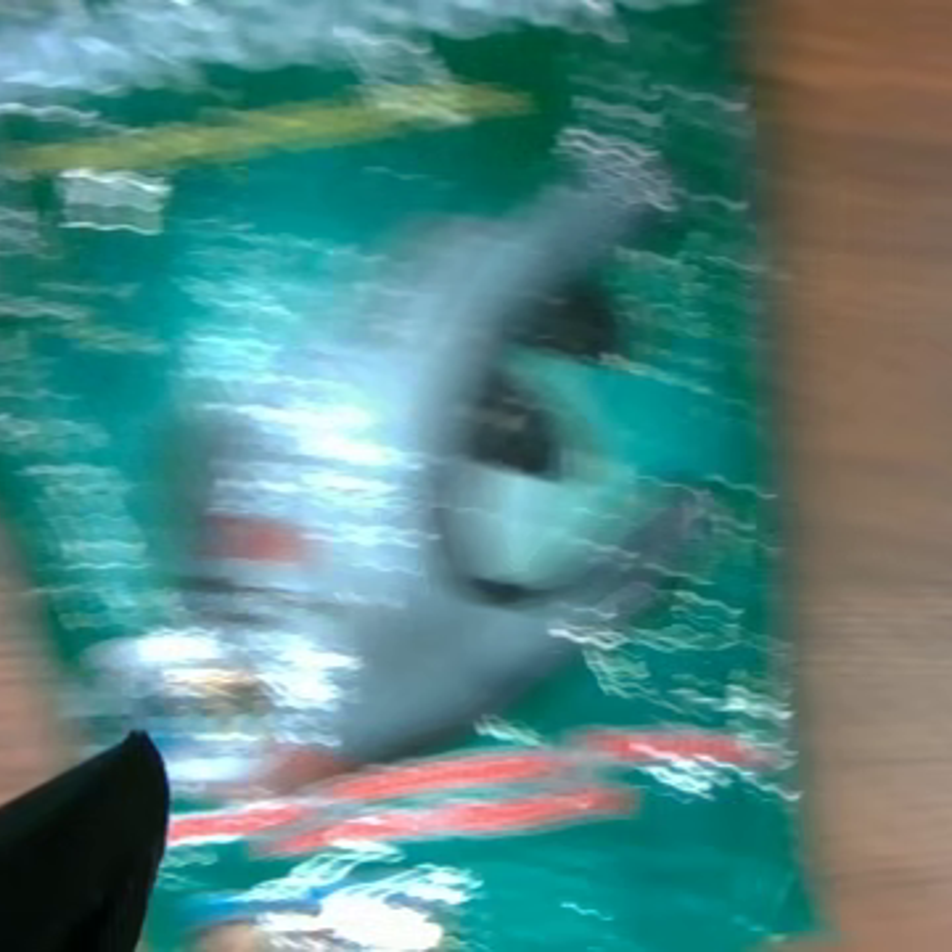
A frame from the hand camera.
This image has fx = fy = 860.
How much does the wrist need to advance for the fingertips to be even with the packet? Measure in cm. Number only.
7.0
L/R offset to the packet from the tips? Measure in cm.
4.3 to the left
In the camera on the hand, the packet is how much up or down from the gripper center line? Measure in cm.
4.6 up
